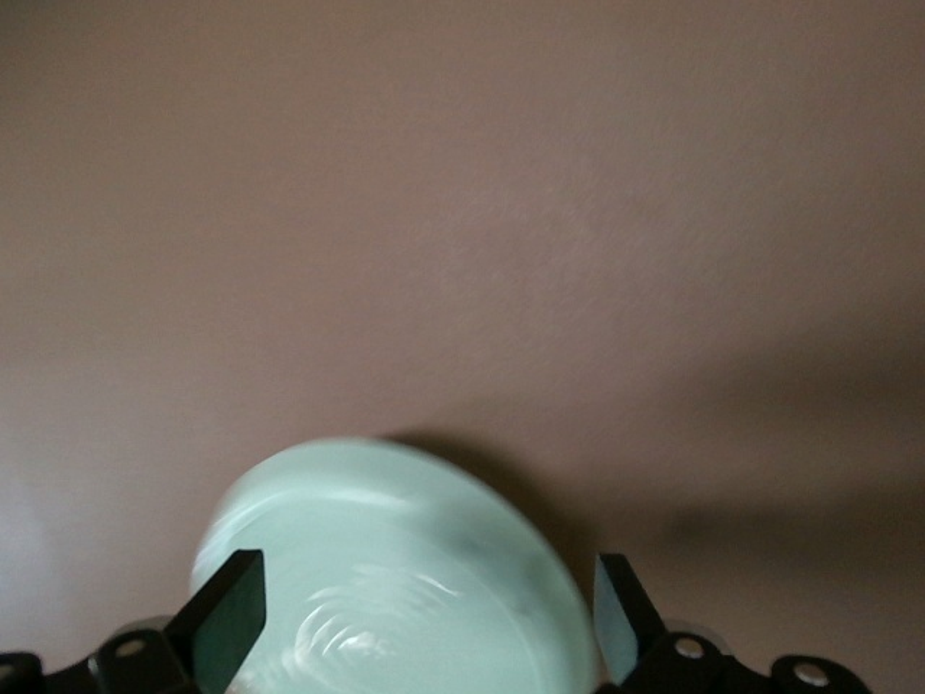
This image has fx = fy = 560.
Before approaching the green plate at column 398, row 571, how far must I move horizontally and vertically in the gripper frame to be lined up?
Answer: Left: 1.9 centimeters / down: 3.8 centimeters
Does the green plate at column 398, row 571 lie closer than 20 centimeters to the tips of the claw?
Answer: Yes
